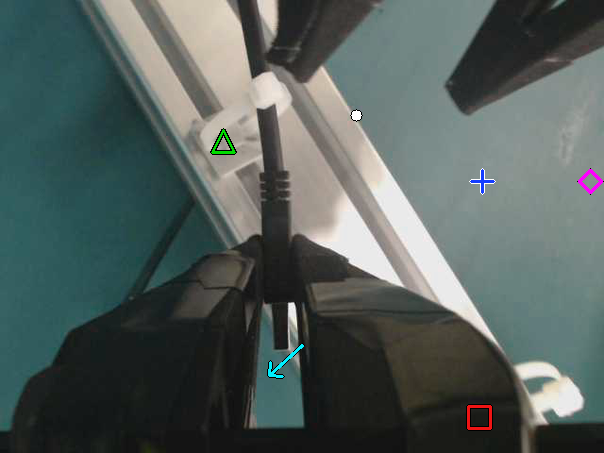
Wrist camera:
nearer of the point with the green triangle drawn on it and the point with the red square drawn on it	the point with the red square drawn on it
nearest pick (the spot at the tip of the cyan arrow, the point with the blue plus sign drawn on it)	the spot at the tip of the cyan arrow
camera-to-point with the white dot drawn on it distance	24 cm
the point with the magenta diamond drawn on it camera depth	26 cm
